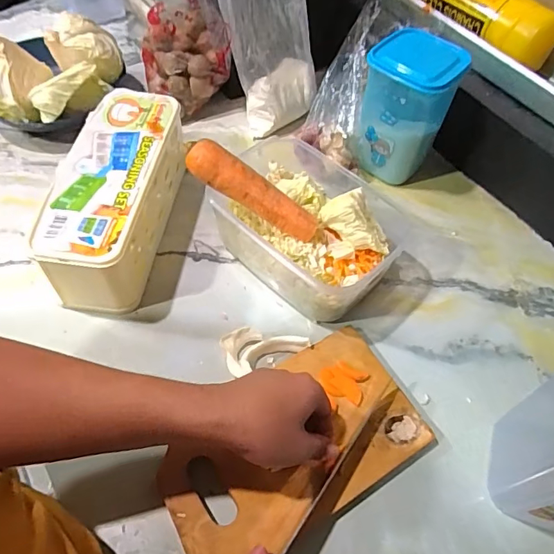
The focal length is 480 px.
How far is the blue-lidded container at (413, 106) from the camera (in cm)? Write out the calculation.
Opposite edges: (433, 34), (366, 171)
Real size ≈ 18.7 cm
Size in the image = √((433 - 366)² + (171 - 34)²) = 153 px
Distance = focal length × real size / size in the image = 480 × 18.7 / 153 = 58.7 cm
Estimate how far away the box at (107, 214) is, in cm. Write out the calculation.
Opposite edges: (145, 92), (71, 309)
Real size ≈ 25.2 cm
Size in the image = √((145 - 71)² + (309 - 92)²) = 229 px
Distance = focal length × real size / size in the image = 480 × 25.2 / 229 = 52.8 cm
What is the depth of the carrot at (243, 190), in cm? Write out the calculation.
Opposite edges: (188, 147), (315, 235)
Real size ≈ 15.5 cm
Size in the image = √((315 - 188)² + (235 - 147)²) = 155 px
Distance = focal length × real size / size in the image = 480 × 15.5 / 155 = 48.0 cm
